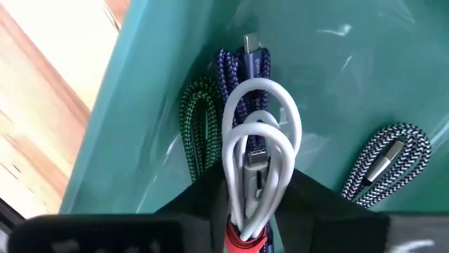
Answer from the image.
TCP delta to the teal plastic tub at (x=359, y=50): 56 mm to the right, 52 mm up, 26 mm forward
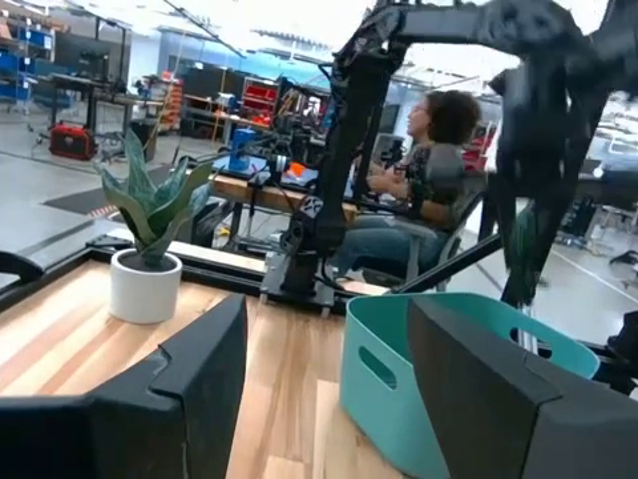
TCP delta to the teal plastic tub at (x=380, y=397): 71 mm to the right, 239 mm down, 259 mm forward
